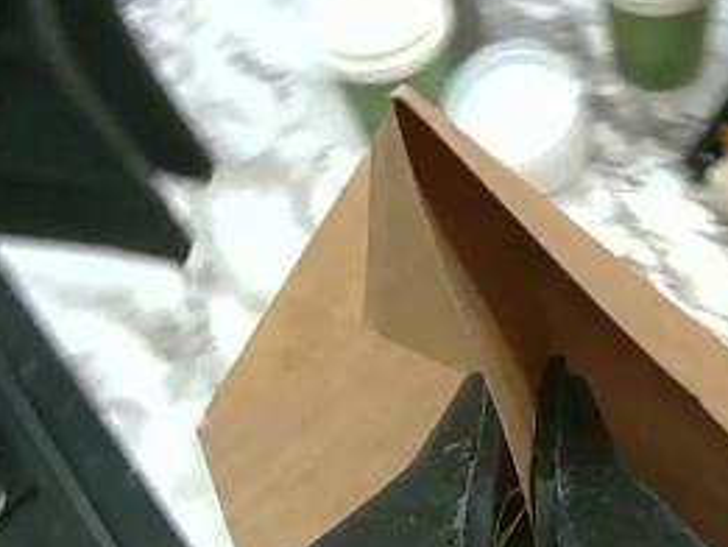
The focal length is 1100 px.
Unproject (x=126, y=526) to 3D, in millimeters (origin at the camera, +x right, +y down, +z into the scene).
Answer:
(-133, 145, 671)

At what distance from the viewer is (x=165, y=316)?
746 millimetres

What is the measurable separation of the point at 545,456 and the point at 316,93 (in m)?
0.73

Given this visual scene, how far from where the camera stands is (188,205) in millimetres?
797

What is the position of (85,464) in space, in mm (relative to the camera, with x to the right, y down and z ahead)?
(-163, 114, 701)

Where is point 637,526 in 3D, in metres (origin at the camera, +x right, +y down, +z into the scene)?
(0.023, 0.021, 0.089)

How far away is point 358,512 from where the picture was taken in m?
0.10

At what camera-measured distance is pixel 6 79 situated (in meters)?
0.37

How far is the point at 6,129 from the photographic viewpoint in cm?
37.7

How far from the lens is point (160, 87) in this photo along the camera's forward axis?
0.47 m

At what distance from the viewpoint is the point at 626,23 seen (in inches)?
27.12

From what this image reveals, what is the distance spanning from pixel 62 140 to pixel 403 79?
1.097 ft

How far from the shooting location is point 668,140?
72.7 centimetres

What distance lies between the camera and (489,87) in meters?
0.72
